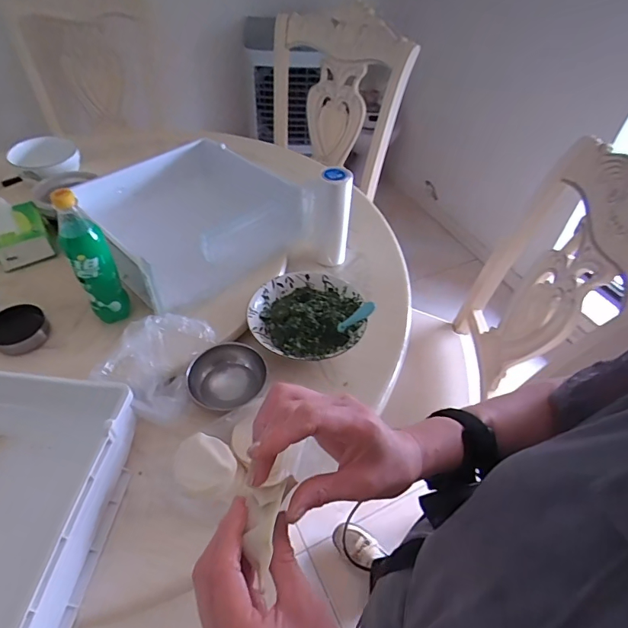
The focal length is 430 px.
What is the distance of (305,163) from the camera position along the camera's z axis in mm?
1109

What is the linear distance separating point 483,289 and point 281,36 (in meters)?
0.915

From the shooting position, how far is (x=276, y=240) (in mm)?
855

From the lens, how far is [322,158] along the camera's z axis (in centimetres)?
139.0

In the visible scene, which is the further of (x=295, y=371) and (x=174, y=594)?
(x=295, y=371)

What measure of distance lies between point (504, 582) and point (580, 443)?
95 mm

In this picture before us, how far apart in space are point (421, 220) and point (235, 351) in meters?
1.348

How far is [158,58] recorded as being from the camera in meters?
1.473

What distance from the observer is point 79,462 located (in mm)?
633

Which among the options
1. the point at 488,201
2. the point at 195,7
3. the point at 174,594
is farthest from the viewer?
the point at 488,201

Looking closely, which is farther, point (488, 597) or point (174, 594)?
point (174, 594)

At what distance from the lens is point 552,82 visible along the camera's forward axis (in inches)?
46.23

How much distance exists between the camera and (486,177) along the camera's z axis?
1.649m

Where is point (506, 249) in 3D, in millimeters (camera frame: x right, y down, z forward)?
(465, -155, 1043)

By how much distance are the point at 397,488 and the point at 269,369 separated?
0.431 m

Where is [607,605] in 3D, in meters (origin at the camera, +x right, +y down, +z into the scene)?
(0.129, 0.128, 0.190)

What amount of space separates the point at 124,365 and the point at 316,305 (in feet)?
1.051

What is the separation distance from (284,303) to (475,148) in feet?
3.615

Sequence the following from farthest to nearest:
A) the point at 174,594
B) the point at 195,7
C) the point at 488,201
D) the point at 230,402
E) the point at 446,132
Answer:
the point at 488,201
the point at 446,132
the point at 195,7
the point at 230,402
the point at 174,594

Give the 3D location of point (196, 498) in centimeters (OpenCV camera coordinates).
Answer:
(-14.9, 23.3, 54.8)

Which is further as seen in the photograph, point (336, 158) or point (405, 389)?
point (336, 158)

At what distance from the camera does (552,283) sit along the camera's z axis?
0.824 metres

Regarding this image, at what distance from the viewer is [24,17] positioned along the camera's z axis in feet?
4.202
